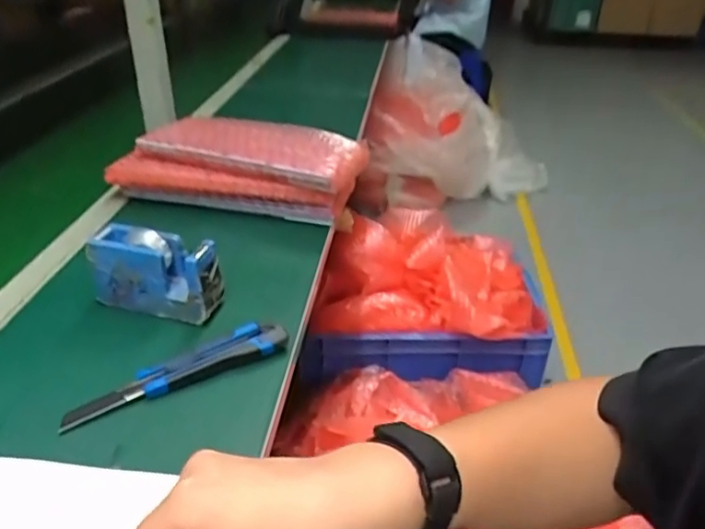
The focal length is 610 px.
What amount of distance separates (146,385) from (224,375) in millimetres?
71

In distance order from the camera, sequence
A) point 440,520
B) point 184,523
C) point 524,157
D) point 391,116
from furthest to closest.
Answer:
point 524,157, point 391,116, point 440,520, point 184,523

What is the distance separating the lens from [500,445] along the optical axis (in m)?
0.37

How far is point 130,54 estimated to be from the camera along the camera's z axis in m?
0.96

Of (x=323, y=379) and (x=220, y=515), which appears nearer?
(x=220, y=515)

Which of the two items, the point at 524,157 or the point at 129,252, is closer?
the point at 129,252

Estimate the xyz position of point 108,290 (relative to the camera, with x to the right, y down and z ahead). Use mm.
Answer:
(-257, 28, 647)

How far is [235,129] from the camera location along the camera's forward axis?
907 millimetres

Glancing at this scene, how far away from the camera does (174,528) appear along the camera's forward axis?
0.893ft

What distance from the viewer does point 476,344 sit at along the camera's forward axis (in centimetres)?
125.0

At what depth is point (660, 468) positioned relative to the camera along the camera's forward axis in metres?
0.34

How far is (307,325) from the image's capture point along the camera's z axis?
3.932ft

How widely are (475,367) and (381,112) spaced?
1254mm

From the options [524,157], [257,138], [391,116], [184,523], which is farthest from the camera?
[524,157]

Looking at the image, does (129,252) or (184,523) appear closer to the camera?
(184,523)

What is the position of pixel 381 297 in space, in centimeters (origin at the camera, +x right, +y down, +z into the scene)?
(5.8, 6.6, 124.9)

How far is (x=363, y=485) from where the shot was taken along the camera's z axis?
0.30 metres

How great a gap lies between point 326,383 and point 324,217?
489mm

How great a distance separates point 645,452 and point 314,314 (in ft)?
2.90

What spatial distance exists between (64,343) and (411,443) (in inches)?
16.83

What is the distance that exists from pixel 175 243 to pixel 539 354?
88.0 centimetres

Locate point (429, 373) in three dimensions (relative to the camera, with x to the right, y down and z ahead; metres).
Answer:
(0.162, 0.229, 1.289)

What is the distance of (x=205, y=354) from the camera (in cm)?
57.9
